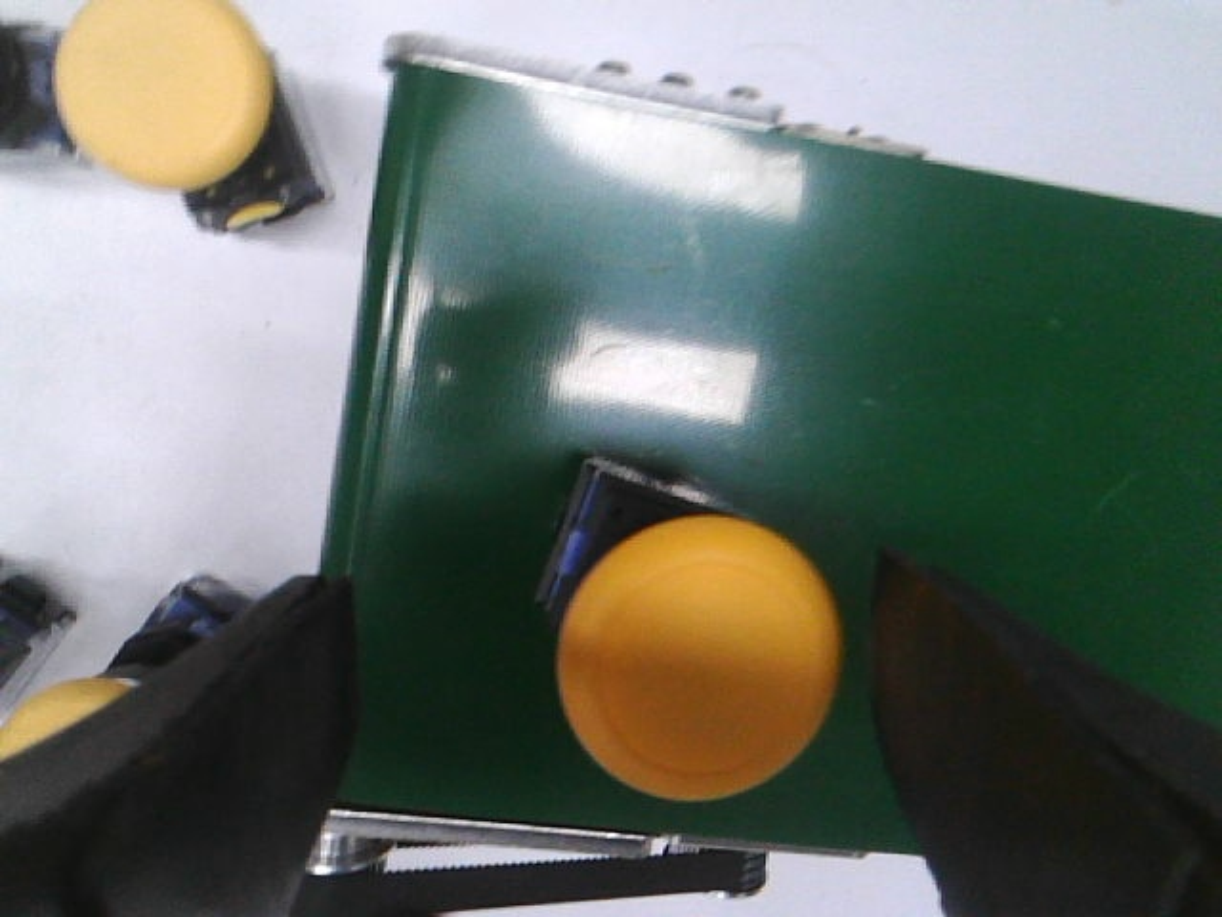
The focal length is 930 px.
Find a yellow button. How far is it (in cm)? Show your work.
Pixel: (697, 663)
Opposite edges: (558, 658), (841, 658)
Size in pixels = 841 - 558 = 283 px
True size ≈ 4.7 cm
Distance from the camera = focal length · true size / size in pixels = 930 · 4.7 / 283 = 15.4 cm
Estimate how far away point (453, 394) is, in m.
0.191
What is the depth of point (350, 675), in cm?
11.2
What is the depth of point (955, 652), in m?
0.099
